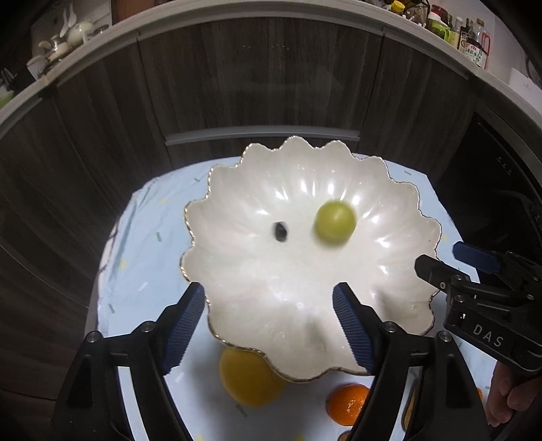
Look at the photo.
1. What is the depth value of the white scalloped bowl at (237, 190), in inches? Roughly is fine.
10
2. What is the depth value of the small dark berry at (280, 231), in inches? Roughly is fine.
10
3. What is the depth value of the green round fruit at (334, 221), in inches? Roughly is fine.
9
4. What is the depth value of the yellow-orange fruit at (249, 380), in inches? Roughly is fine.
5
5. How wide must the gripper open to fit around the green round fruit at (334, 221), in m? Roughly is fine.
0.05
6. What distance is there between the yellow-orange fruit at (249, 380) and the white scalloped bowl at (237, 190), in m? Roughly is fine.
0.20
